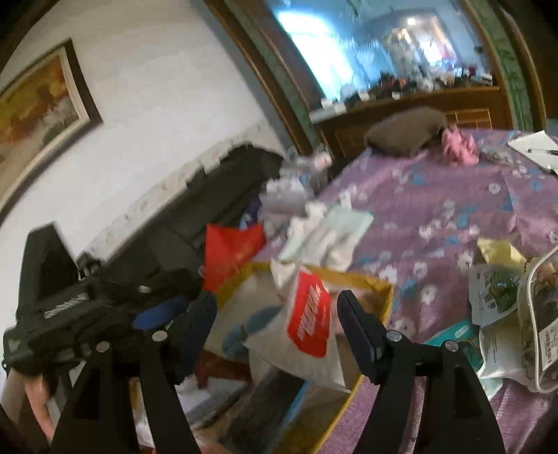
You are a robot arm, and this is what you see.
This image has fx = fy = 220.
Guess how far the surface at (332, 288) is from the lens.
Maybe 19.9 cm.

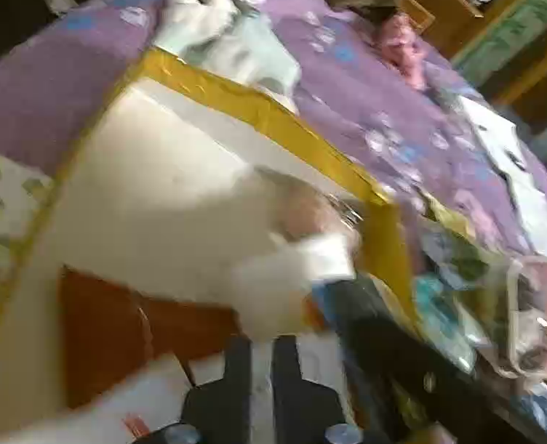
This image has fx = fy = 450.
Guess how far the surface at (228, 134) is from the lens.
Maybe 25.1 cm.

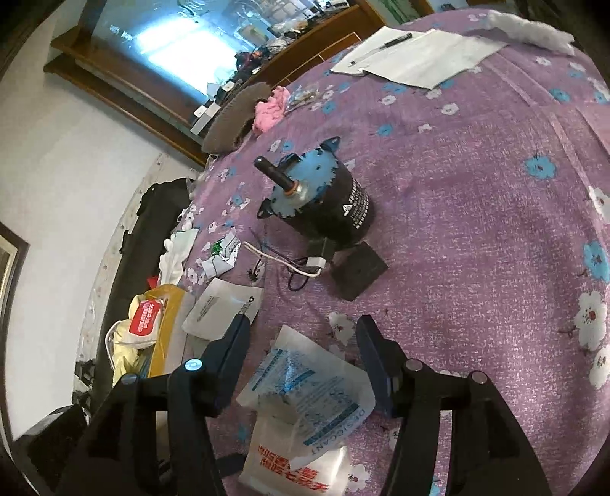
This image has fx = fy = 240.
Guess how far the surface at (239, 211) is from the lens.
Maybe 31.8 cm.

